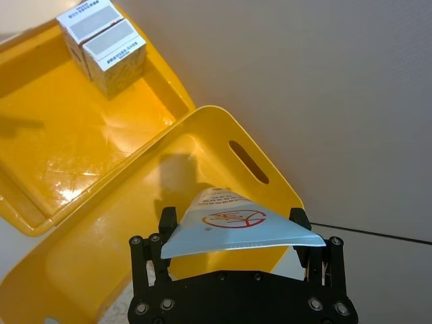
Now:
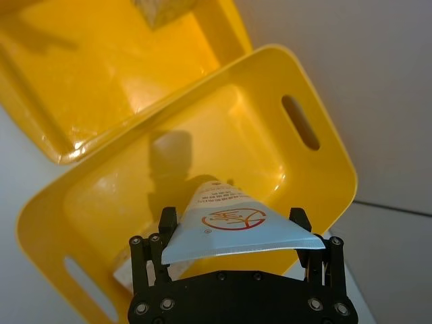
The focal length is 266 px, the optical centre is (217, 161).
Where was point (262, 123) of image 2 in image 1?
[220, 163]
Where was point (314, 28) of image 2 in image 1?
[238, 88]
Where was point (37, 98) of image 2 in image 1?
[12, 175]
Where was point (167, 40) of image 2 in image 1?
[124, 105]
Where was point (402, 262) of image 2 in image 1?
[361, 273]
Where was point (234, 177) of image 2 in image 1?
hidden
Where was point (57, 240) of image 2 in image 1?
[39, 303]
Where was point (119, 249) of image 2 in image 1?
[102, 299]
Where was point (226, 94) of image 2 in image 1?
[183, 142]
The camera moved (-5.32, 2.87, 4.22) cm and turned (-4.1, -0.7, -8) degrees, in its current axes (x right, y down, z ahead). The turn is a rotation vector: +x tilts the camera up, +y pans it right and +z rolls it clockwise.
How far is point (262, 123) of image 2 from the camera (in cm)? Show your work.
Match in image 1: (220, 163)
Lens distortion: small
Corrected for the turn = (220, 163) rotated by (4.1, 0.7, 8) degrees = (224, 145)
Disparity in x = 224 − 262 = -38 px
Pixels from centre = 224 − 217 = 7 px
Depth = (focal length × move right − pixels from centre × move ahead) / disparity = (266 × (-5.32) − 7 × 4.22) / (-38) = (-1415.12 − 29.54) / (-38) = -1444.66 / (-38) = 38.0 cm
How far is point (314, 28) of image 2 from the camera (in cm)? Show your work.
Match in image 1: (238, 88)
Lens distortion: small
Corrected for the turn = (238, 88) rotated by (4.1, 0.7, 8) degrees = (253, 71)
Disparity in x = 253 − 314 = -61 px
Pixels from centre = 253 − 217 = 36 px
Depth = (focal length × move right − pixels from centre × move ahead) / disparity = (266 × (-5.32) − 36 × 4.22) / (-61) = (-1415.12 − 151.92) / (-61) = -1567.04 / (-61) = 25.7 cm
